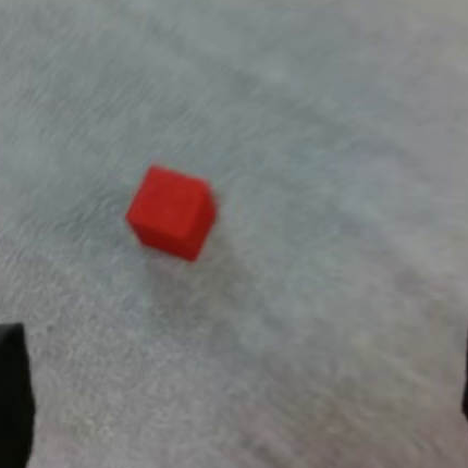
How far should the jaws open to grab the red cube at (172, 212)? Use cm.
Just about 5.3 centimeters.
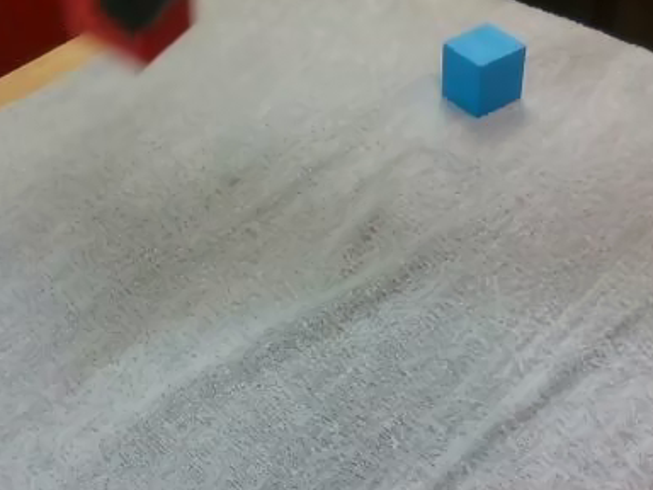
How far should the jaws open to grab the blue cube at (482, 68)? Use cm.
Just about 5.3 centimeters.
